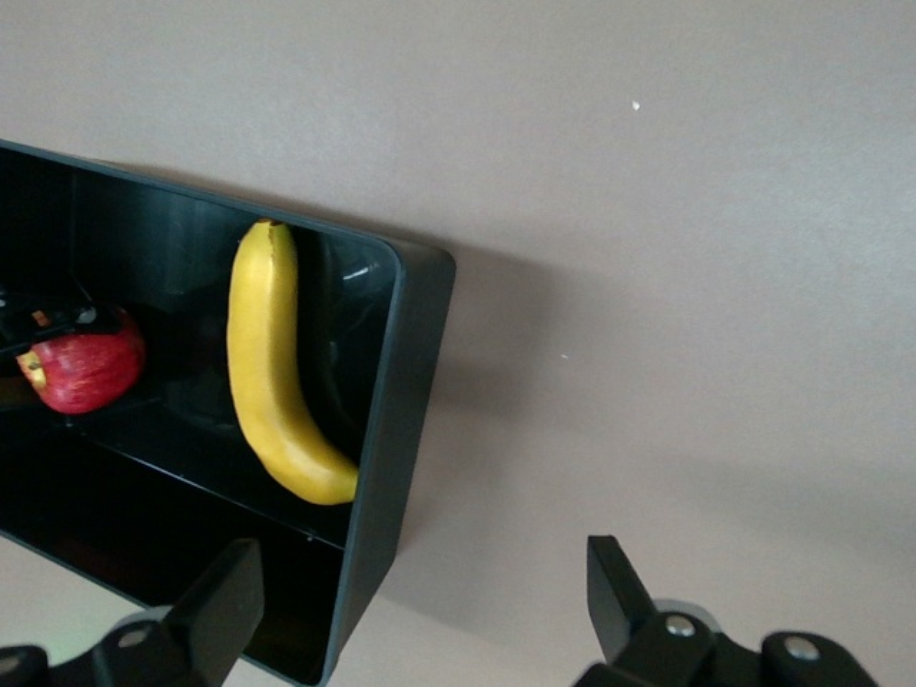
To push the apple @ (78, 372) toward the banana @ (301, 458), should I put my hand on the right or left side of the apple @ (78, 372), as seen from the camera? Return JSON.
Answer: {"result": "left"}
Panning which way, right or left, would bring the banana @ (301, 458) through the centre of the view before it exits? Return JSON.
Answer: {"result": "left"}
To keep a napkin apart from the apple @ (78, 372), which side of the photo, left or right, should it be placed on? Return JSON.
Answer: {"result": "right"}
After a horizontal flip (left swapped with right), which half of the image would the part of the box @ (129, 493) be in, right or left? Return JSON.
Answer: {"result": "right"}
